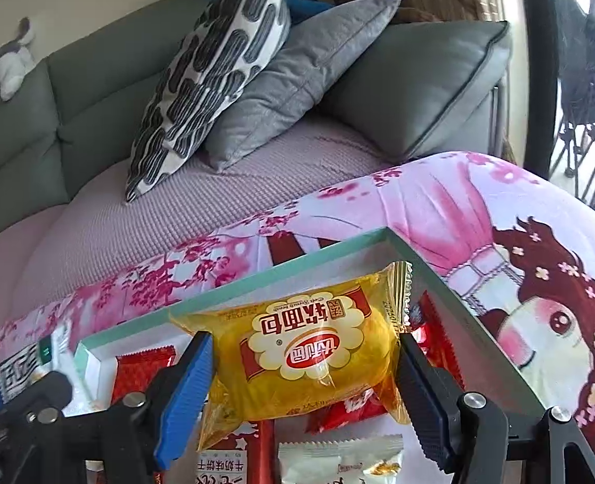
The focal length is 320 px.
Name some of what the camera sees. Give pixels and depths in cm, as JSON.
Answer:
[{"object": "yellow soft-bread packet", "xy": [305, 348], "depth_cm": 10.1}, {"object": "red-and-white bar", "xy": [233, 472], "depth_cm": 12.7}]

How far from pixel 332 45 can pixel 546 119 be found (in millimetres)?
652

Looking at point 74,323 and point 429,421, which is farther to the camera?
point 74,323

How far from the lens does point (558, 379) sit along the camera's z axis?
0.434ft

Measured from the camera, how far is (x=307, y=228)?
0.310 m

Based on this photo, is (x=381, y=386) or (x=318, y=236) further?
(x=318, y=236)

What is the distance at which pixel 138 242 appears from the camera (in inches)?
15.07

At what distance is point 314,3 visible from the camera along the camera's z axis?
49.9cm

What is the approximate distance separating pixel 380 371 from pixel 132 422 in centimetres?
7.9

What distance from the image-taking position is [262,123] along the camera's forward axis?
0.451 metres

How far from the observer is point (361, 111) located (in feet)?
1.471

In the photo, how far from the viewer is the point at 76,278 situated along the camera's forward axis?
1.193ft

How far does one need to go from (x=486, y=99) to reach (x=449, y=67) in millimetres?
87

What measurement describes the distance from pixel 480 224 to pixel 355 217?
4.78 inches

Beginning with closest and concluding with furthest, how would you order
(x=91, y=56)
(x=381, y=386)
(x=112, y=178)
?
(x=381, y=386) < (x=112, y=178) < (x=91, y=56)

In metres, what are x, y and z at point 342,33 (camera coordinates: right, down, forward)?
(0.067, -0.317, 0.408)

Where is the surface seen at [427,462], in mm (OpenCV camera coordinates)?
(68, 115, 128)

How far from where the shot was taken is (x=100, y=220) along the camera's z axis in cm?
44.9
